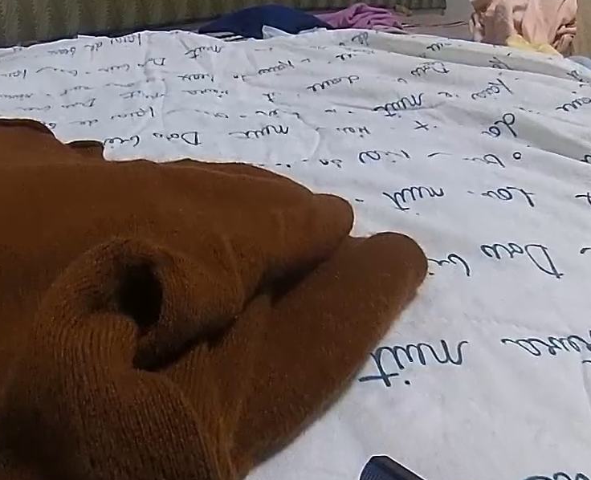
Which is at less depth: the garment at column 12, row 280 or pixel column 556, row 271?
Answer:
the garment at column 12, row 280
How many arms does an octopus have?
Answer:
An octopus has eight arms.
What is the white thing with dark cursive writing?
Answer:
It is a fabric sheet spread out under the other items.
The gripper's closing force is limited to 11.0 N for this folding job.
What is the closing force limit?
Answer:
The closing force limit is 11.0 N.
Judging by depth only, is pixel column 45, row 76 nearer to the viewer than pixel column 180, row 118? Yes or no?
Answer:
no
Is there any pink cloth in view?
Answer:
Yes, there is pink cloth in the background.
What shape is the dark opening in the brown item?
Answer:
Roughly oval
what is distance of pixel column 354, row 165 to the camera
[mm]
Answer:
373 millimetres
